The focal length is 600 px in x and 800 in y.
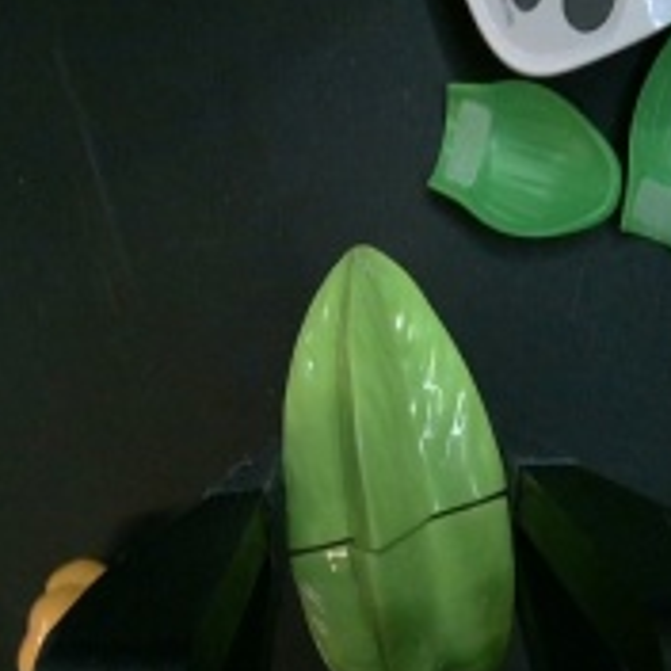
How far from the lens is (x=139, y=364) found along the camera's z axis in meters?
0.210

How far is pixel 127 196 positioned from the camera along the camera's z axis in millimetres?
209

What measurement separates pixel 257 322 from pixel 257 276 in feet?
0.038

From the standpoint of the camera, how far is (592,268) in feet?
0.611

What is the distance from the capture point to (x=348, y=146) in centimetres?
19.7

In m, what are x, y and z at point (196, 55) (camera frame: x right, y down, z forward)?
(-0.046, -0.069, 0.204)

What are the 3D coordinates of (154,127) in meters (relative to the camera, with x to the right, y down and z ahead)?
(-0.061, -0.052, 0.207)

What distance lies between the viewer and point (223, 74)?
20.3 cm

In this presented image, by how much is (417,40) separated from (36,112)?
13.2 centimetres

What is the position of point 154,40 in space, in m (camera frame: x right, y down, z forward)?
(-0.060, -0.074, 0.207)

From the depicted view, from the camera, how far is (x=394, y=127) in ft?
0.639

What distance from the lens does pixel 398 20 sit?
0.637 feet

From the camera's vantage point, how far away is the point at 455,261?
19.2cm

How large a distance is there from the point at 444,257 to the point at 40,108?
144 millimetres

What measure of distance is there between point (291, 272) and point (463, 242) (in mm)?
56

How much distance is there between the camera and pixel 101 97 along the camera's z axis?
0.688 feet

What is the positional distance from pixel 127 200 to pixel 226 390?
0.059 m

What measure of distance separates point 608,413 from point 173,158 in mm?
156
